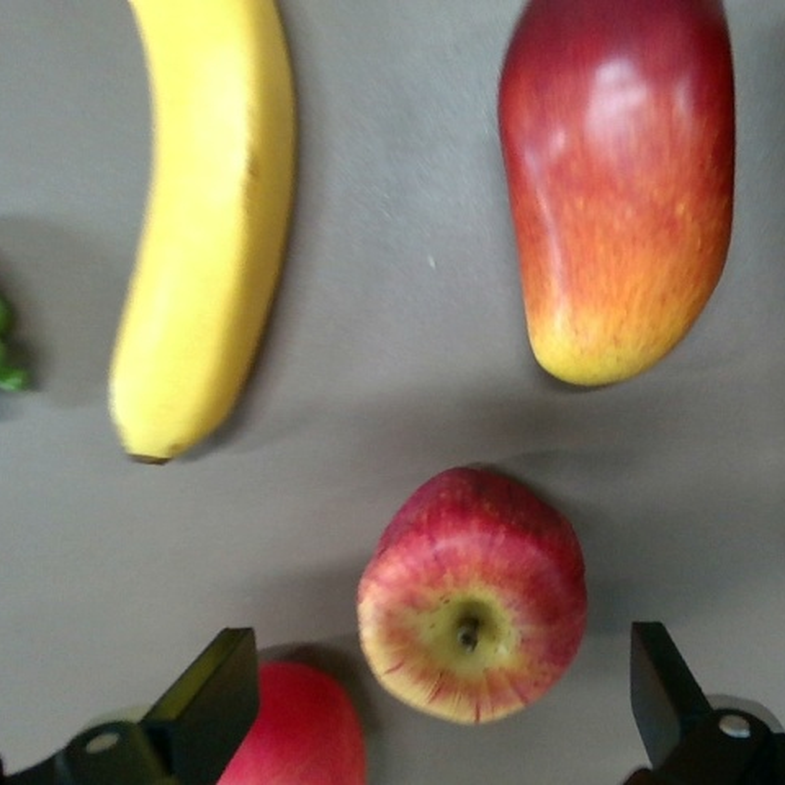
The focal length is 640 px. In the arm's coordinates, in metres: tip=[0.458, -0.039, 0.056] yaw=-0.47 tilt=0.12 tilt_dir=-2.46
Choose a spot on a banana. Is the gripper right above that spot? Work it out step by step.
Banana: at (205, 278)
Spot straight below the gripper: (452, 617)
Error right in the picture ≈ -0.069 m
Error up in the picture ≈ 0.093 m
Picture right, in the arm's axes = (cos(yaw), sin(yaw)) = (cos(-0.47), sin(-0.47)) = (0.892, -0.453)
Picture up, in the arm's axes = (-sin(yaw), cos(yaw)) = (0.453, 0.892)
Move = error right × picture right + error up × picture up = -0.069 × (0.892, -0.453) + 0.093 × (0.453, 0.892) = (-0.019, 0.114) m
New position = tip + move = (0.458, -0.039) + (-0.019, 0.114) = (0.439, 0.075) m
Distance to move = √((-0.019)² + 0.114²) = 0.116 m
Lined up (within 0.02 m)? 0.116 ≥ 0.02, so no
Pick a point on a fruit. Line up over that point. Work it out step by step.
Fruit: at (615, 98)
Spot straight below the gripper: (452, 617)
Error right in the picture ≈ 0.043 m
Error up in the picture ≈ 0.132 m
Picture right, in the arm's axes = (cos(yaw), sin(yaw)) = (cos(-0.47), sin(-0.47)) = (0.892, -0.453)
Picture up, in the arm's axes = (-sin(yaw), cos(yaw)) = (0.453, 0.892)
Move = error right × picture right + error up × picture up = 0.043 × (0.892, -0.453) + 0.132 × (0.453, 0.892) = (0.098, 0.098) m
New position = tip + move = (0.458, -0.039) + (0.098, 0.098) = (0.556, 0.059) m
Distance to move = √(0.098² + 0.098²) = 0.139 m
Lined up to begin with (within 0.02 m)? 0.139 ≥ 0.02, so no
